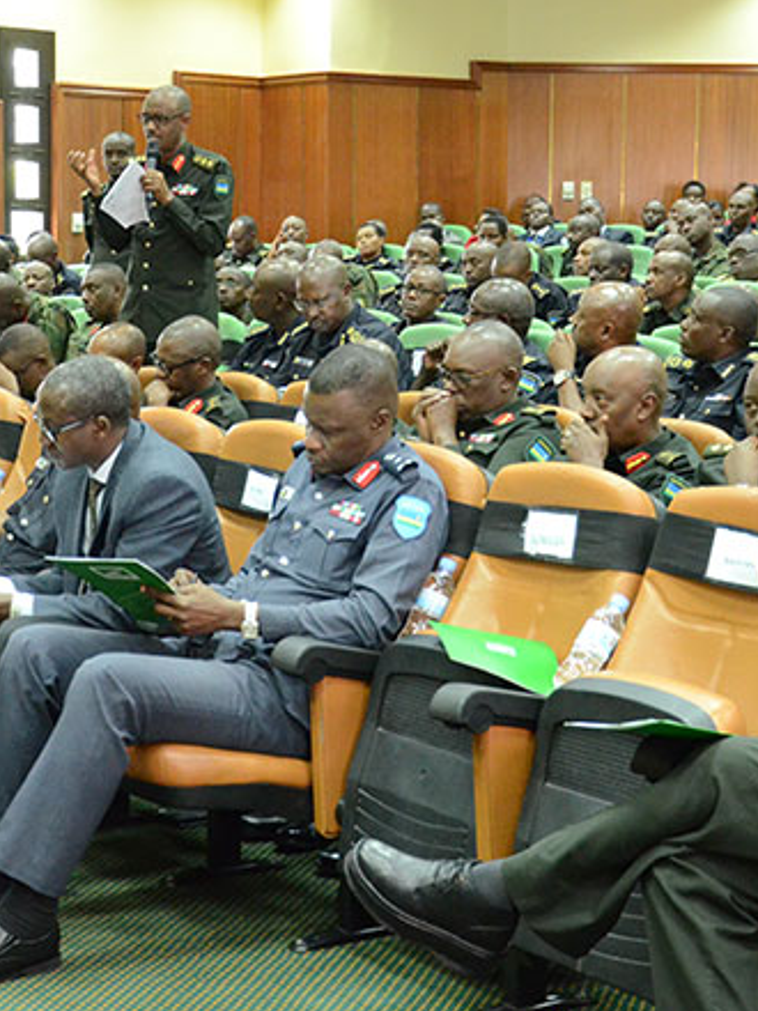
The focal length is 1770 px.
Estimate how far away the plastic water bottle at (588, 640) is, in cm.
329.7
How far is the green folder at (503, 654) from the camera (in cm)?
298.8
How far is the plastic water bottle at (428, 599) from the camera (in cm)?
354.3
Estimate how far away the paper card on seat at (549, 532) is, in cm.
344.1
